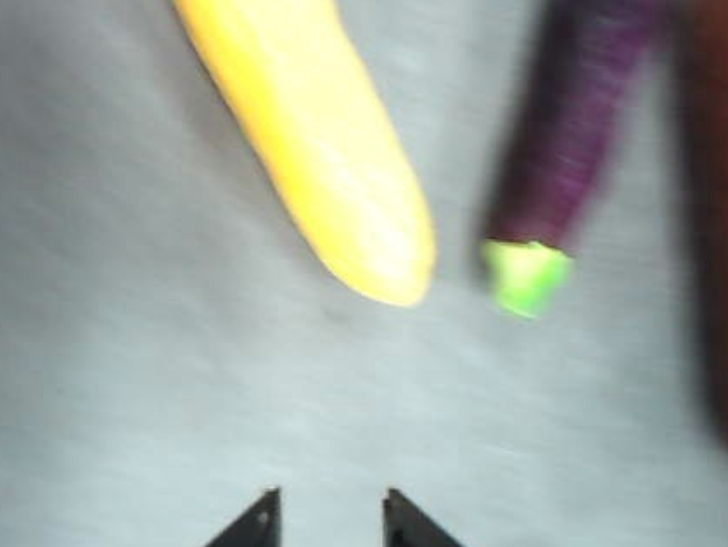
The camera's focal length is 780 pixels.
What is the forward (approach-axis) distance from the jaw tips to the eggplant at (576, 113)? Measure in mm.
202 millimeters
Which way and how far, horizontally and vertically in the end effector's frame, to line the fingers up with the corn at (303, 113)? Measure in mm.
Left 9 millimeters, up 57 millimeters
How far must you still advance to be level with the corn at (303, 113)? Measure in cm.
14 centimeters
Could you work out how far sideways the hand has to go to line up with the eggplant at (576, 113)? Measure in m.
Right 0.09 meters
